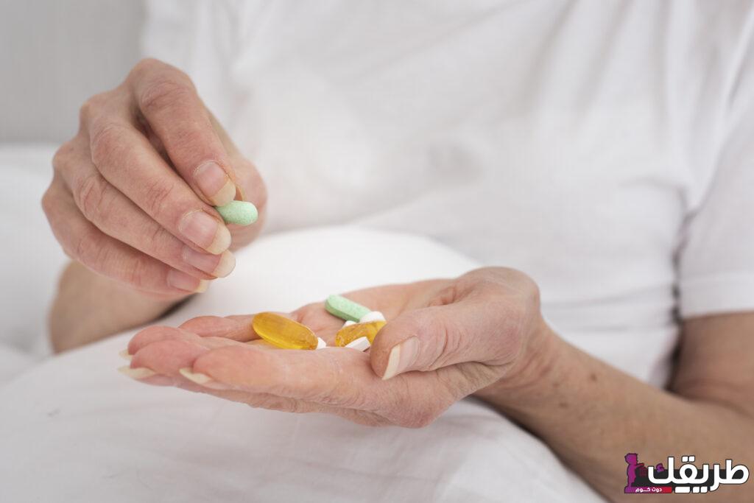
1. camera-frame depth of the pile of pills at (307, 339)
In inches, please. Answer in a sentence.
The range from the camera to the pile of pills at (307, 339) is 15.6 in.
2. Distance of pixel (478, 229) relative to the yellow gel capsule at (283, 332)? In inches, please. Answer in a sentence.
Measured in 3D, the distance from the yellow gel capsule at (283, 332) to pixel (478, 229) is 7.5 in.
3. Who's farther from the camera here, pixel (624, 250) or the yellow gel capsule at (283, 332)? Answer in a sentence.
When pixel (624, 250) and the yellow gel capsule at (283, 332) are compared by camera distance, the farther is pixel (624, 250).
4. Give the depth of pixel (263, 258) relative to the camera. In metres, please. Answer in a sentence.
From the lens, pixel (263, 258) is about 0.519 m away.
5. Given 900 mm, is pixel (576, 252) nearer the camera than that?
yes
